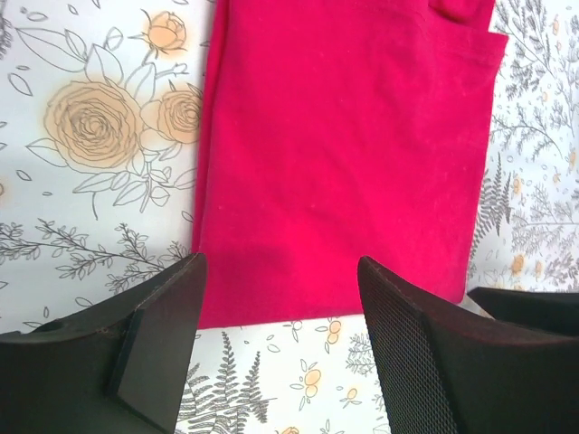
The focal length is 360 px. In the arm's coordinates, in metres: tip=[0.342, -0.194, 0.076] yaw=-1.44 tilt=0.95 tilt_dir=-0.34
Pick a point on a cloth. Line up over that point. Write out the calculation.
Cloth: pixel (346, 117)
Where the gripper would land: (235, 249)
Gap right in the picture ≈ 0.073 m
Gap up in the picture ≈ 0.076 m
Picture right, in the arm's axes = (cos(yaw), sin(yaw)) = (cos(-1.44), sin(-1.44)) = (0.130, -0.991)
Picture up, in the arm's axes = (-sin(yaw), cos(yaw)) = (0.991, 0.130)
Move = gap right * picture right + gap up * picture up = 0.073 * (0.130, -0.991) + 0.076 * (0.991, 0.130) = (0.085, -0.062) m
Goal = tip + move = (0.342, -0.194) + (0.085, -0.062) = (0.427, -0.256) m
Length of the move = sqrt(0.085^2 + (-0.062)^2) = 0.105 m
Lined up before moving (within 0.02 m)? 0.105 >= 0.02, so no
